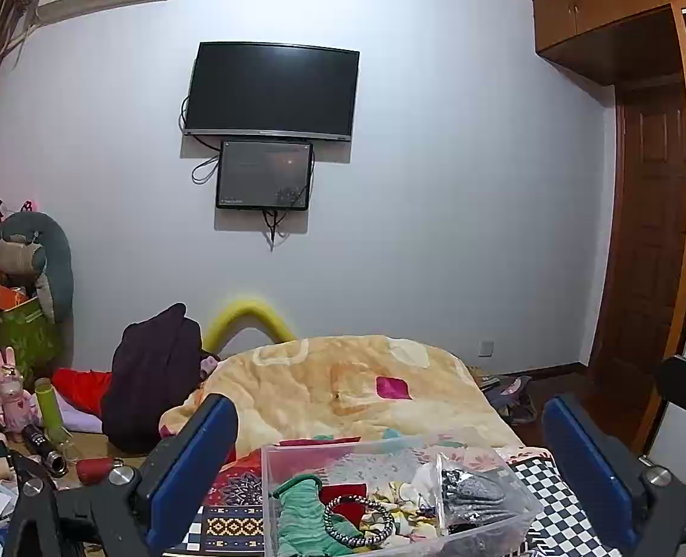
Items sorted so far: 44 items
Operator: Depth estimate for the yellow blanket at pixel (342, 385), please. Answer in meters. Answer in JSON.
Robot: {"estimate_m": 0.87}
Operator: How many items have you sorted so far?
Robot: 44 items.
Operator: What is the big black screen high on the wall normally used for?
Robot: Watching shows and videos.
Operator: If you measured straight from the green cloth at pixel (300, 523) to the yellow blanket at pixel (342, 385) with a ruler, what would you get (meters)? Answer in JSON.
Robot: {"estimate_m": 0.58}
Operator: How far is the green cloth at pixel (300, 523) from where the picture was taken (meters)? Answer in JSON.
Robot: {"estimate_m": 0.29}
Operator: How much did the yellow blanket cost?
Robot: I can't tell its price from a photo.
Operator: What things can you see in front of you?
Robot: I can see two wall-mounted screens, a yellow blanket, a clear plastic box with cloth items in it, a dark piece of fabric, a yellow arch, a stuffed toy and a wooden door.
